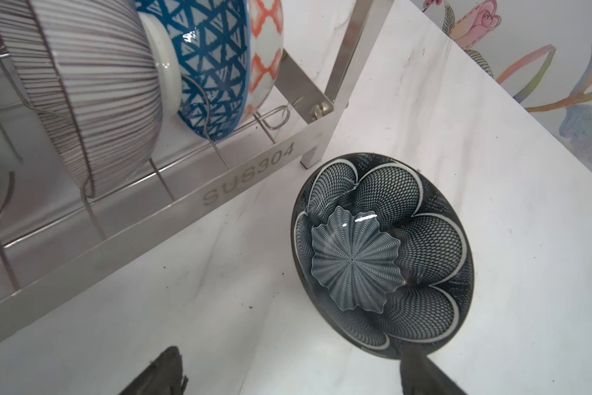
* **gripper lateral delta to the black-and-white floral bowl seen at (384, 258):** 7.1 cm to the right
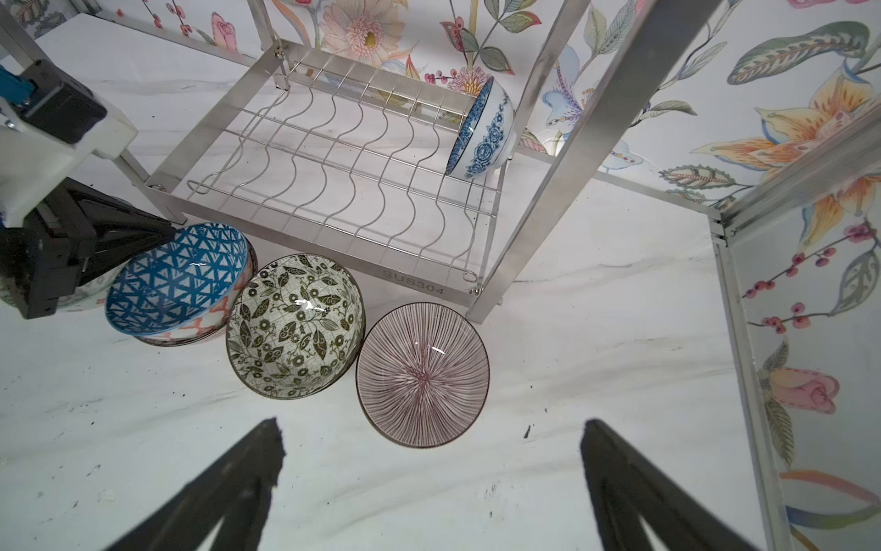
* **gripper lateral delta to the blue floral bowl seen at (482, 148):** 6.3 cm to the right
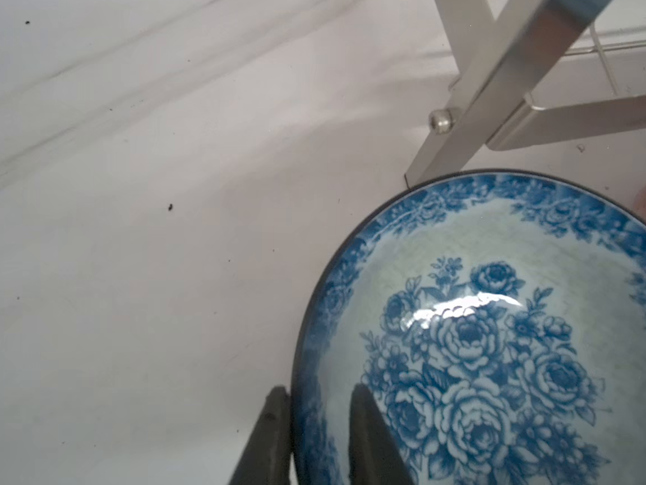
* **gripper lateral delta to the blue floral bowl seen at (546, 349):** 7.7 cm to the right
